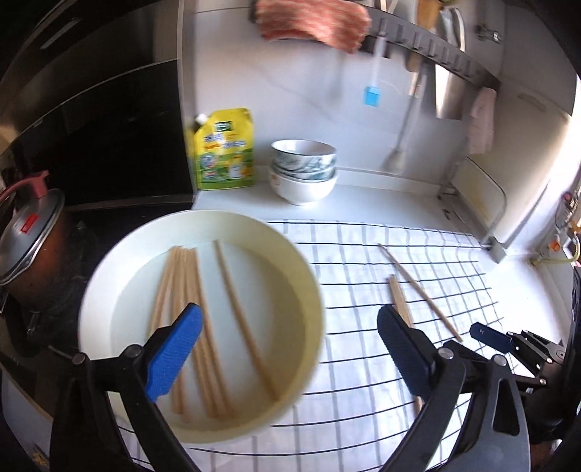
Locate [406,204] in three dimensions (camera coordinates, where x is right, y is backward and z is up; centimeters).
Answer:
(29.2, -50.1, 9.7)

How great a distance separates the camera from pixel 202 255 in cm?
30.5

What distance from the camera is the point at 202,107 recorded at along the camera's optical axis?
368 mm

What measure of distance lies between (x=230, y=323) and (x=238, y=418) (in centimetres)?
11.3

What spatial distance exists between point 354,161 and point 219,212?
354mm

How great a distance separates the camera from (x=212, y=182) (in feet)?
1.488

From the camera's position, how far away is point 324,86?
1.181 ft

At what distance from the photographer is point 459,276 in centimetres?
35.2

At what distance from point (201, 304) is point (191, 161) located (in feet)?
0.935

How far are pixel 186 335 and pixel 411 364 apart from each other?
0.323ft

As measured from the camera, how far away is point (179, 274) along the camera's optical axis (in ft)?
0.907

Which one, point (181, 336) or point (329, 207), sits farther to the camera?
point (329, 207)

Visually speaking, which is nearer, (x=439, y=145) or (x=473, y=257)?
(x=473, y=257)

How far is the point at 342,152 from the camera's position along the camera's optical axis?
47.4cm

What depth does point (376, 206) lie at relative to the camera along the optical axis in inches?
18.83

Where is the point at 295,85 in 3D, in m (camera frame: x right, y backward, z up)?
(0.011, -0.358, 0.311)

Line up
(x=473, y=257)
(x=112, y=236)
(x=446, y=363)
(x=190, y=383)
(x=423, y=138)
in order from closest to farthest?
(x=446, y=363) < (x=190, y=383) < (x=112, y=236) < (x=473, y=257) < (x=423, y=138)

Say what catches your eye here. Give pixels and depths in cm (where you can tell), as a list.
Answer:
- wide white basin (301,287): 26.5 cm
- lid (31,232)
- single chopstick (418,287): 32.6 cm
- yellow seasoning pouch (222,148): 42.0 cm
